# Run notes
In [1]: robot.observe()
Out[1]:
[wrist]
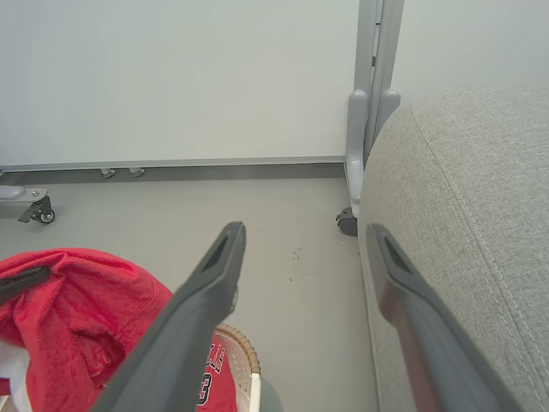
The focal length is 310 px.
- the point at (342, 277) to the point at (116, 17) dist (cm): 65
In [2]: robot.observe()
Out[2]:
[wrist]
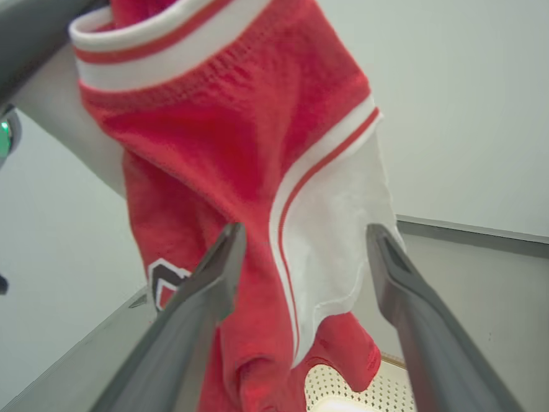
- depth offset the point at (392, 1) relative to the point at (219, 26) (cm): 49
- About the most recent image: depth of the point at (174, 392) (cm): 6
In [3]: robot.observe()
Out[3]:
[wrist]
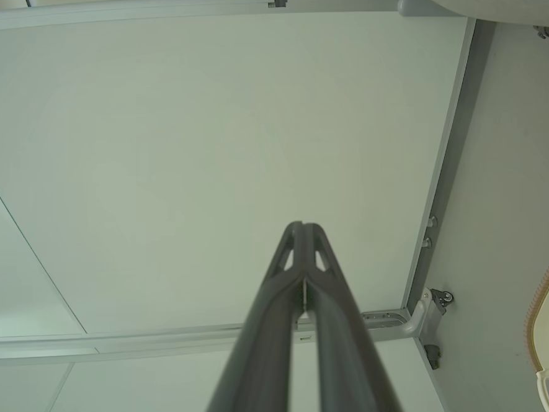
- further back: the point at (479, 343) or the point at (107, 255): point at (107, 255)
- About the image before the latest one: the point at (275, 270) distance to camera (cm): 14
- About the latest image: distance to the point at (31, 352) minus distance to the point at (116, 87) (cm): 40
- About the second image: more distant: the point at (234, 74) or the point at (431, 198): point at (431, 198)
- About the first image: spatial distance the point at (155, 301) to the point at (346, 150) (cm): 56
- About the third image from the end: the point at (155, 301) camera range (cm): 27
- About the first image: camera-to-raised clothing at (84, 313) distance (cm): 25
